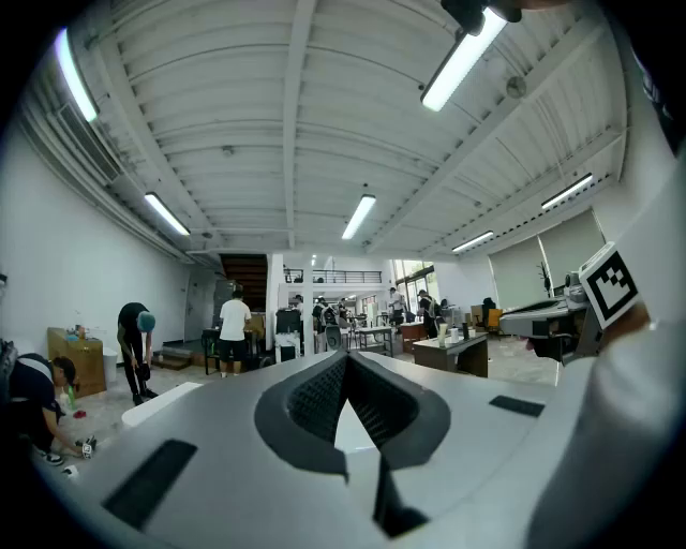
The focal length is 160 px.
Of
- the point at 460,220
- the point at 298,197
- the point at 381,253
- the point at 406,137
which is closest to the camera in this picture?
the point at 406,137

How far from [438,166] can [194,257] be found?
202.73 inches

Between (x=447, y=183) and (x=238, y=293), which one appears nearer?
(x=447, y=183)

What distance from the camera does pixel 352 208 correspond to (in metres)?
2.571

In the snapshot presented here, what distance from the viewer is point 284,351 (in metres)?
2.592

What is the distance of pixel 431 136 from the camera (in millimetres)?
1273

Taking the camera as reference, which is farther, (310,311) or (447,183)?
(310,311)

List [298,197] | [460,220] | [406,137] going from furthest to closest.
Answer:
[460,220], [298,197], [406,137]

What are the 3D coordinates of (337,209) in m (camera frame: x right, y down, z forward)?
(-0.127, -1.041, 2.570)

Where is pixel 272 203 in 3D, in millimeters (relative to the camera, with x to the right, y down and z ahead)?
(-1102, -1065, 2253)

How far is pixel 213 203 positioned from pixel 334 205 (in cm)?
194.2

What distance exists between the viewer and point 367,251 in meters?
3.956

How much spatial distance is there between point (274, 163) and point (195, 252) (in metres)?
2.840

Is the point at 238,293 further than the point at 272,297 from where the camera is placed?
No

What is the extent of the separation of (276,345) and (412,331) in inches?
118.78

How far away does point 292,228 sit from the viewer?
272.0cm

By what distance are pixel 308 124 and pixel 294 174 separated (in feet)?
2.215

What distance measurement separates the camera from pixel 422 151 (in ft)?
4.833

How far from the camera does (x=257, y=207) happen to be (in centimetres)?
230.4

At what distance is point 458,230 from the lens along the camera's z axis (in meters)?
3.297

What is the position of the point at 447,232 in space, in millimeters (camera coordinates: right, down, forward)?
(2424, -957, 3400)

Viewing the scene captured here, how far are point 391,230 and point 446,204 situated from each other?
3.521 feet

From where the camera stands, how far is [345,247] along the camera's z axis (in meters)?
3.891
